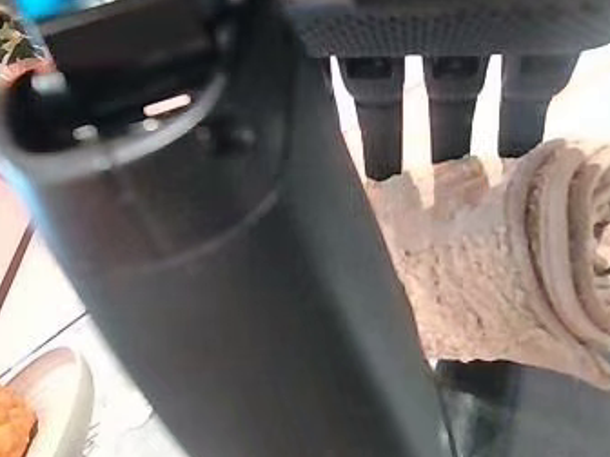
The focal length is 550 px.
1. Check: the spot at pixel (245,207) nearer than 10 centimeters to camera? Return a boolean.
True
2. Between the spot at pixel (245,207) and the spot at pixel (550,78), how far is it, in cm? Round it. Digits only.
8
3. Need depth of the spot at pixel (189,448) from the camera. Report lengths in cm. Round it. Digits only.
8
